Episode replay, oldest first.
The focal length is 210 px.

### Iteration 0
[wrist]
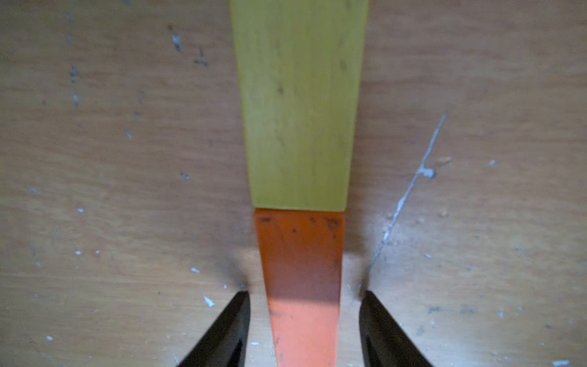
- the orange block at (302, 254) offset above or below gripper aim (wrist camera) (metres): up by 0.03

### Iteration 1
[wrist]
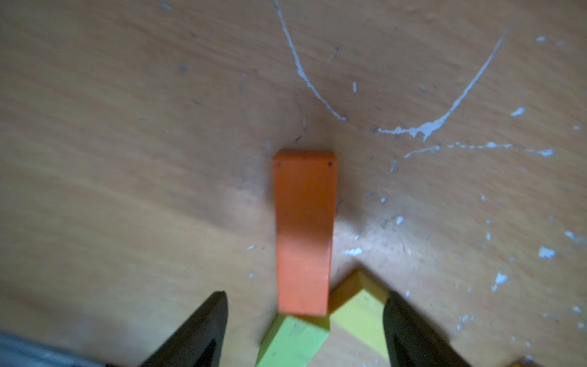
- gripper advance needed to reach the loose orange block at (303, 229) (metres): 0.02
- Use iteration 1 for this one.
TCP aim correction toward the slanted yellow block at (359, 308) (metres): right by 0.03 and down by 0.03
